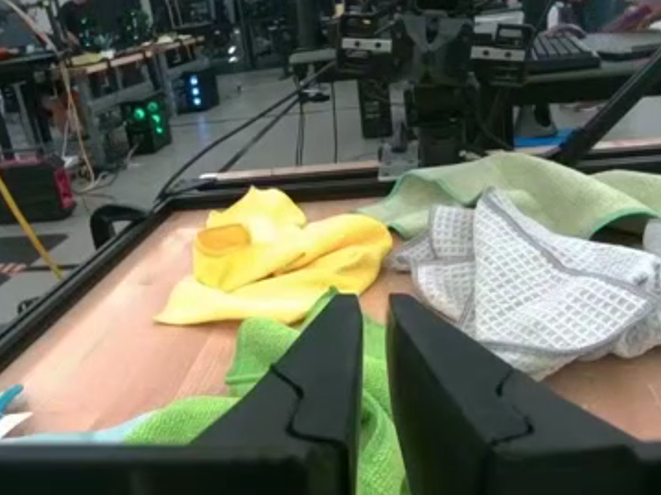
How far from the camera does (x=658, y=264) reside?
1.297 ft

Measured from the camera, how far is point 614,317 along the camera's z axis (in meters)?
0.373

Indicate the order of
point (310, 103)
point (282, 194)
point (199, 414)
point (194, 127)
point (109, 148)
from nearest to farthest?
point (199, 414) → point (282, 194) → point (310, 103) → point (109, 148) → point (194, 127)

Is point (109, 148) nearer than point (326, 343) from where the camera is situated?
No

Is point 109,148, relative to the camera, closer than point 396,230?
No

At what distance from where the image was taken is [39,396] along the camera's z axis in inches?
16.98

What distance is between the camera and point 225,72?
5730 mm

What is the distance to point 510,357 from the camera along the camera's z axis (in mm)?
373

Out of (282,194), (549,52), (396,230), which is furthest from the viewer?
(549,52)

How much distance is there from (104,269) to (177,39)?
5369mm

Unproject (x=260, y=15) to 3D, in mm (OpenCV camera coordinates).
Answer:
(-663, -2195, 5525)

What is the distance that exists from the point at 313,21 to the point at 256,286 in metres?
0.874

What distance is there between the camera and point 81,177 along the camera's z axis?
14.894 ft

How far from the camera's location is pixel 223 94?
18.752 ft

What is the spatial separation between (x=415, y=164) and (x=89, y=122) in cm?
446.1

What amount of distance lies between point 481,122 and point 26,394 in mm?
582

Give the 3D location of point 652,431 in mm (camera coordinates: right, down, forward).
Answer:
(176, 100, 330)

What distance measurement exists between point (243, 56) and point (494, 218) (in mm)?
5582

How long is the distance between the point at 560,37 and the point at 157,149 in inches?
175.35

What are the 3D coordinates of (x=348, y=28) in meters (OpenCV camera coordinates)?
(0.018, -0.213, 0.571)

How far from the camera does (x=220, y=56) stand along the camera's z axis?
5698 mm

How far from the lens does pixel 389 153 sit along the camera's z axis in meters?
0.858
